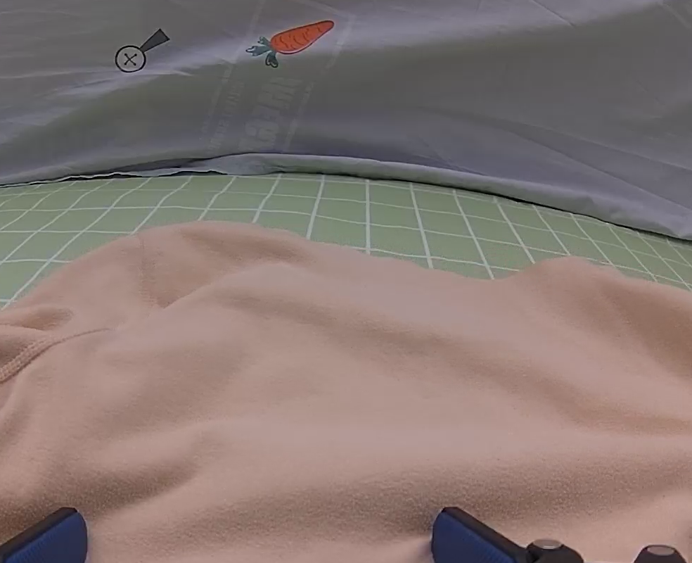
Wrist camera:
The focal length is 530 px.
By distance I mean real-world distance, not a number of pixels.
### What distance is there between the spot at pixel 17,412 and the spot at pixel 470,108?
0.429 metres

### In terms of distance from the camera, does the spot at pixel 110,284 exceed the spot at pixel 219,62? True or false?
false

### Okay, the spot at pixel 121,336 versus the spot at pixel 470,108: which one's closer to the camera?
the spot at pixel 121,336

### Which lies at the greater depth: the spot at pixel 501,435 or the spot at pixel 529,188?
the spot at pixel 529,188

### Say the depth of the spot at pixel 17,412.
0.135 metres

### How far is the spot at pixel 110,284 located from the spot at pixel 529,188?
0.373 metres

